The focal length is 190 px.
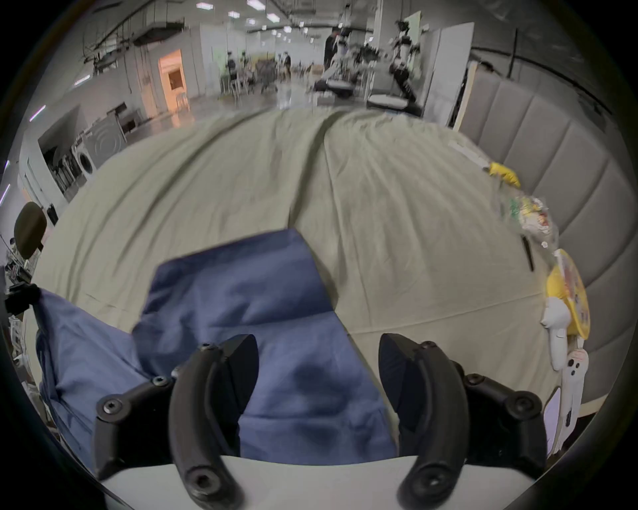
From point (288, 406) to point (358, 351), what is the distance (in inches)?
2.87

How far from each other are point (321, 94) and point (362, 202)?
308.7cm

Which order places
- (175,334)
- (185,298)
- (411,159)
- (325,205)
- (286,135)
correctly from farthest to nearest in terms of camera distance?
(286,135), (411,159), (325,205), (185,298), (175,334)

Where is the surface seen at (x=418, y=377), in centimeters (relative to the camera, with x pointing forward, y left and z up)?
(6.0, -4.1, -5.1)

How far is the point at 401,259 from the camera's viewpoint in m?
0.195

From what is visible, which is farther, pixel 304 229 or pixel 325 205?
pixel 325 205

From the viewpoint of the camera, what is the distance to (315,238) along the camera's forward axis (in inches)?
8.16

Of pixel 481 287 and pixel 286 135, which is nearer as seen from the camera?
pixel 481 287

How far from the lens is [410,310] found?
0.534ft

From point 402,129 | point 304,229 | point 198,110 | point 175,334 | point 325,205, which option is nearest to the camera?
point 175,334

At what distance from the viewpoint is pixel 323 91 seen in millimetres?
2490

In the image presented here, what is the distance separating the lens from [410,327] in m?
0.154

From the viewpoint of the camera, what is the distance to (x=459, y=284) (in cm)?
17.9

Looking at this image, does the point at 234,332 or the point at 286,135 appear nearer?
the point at 234,332

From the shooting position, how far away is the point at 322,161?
0.992 ft

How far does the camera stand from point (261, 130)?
40.2 cm

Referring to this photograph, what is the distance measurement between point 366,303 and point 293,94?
4.575 meters

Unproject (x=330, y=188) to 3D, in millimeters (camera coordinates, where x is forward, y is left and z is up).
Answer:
(258, -16, 95)

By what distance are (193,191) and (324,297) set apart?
10.63 inches

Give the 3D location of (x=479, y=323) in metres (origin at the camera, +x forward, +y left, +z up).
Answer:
(0.151, -0.179, -0.077)

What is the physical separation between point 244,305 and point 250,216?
0.384 feet

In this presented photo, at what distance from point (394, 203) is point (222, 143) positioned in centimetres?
40.9

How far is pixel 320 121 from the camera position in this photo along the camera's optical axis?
0.442 metres
